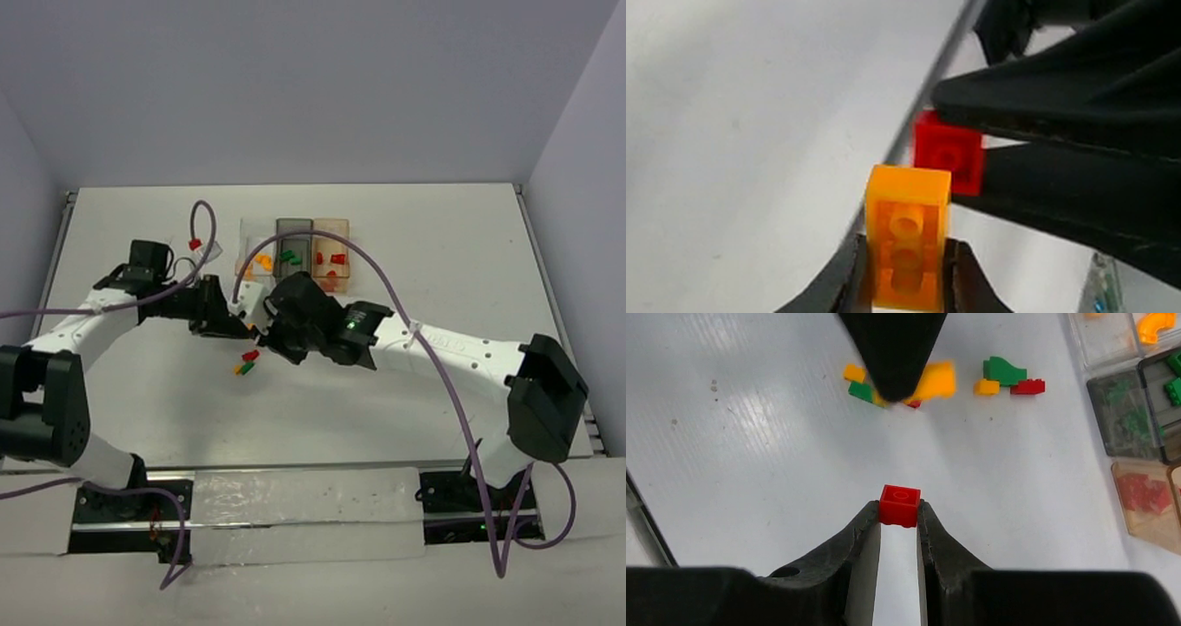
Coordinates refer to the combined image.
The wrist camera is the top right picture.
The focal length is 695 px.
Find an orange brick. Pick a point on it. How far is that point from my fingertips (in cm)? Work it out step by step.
Where the fingertips would meet: pixel (907, 254), depth ≈ 14.9 cm
Orange brick: pixel (907, 239), depth ≈ 14.1 cm
Forward = object depth - fingertip depth = 14.1 - 14.9 = -0.8 cm
Right of the fingertips ≈ 0.0 cm
Down from the fingertips ≈ -0.4 cm
Total distance = √(forward² + right² + down²) = √((-0.8)² + 0.0² + (-0.4)²) = 0.9 cm
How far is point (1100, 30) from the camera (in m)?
0.169
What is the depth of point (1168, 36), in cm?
17.1
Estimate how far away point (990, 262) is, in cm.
60.8
